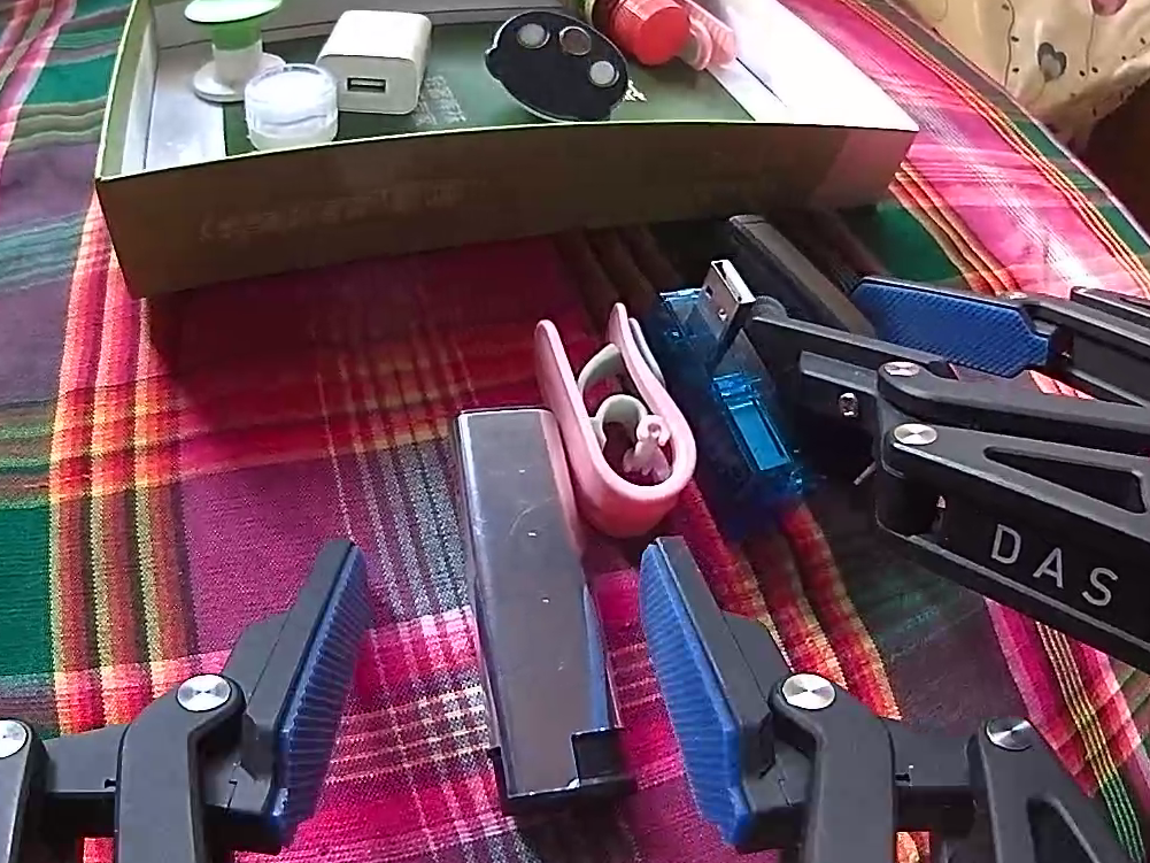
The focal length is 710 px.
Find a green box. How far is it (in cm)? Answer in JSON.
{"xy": [500, 214], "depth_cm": 17.5}
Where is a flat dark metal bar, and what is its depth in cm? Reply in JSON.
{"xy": [533, 606], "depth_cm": 11.8}
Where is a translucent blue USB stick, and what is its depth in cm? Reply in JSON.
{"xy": [735, 397], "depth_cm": 13.8}
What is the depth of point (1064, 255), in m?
0.232
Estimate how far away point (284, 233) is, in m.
0.156
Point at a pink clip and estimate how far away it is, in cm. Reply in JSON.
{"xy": [620, 437], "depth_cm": 14.5}
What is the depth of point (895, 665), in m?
0.124
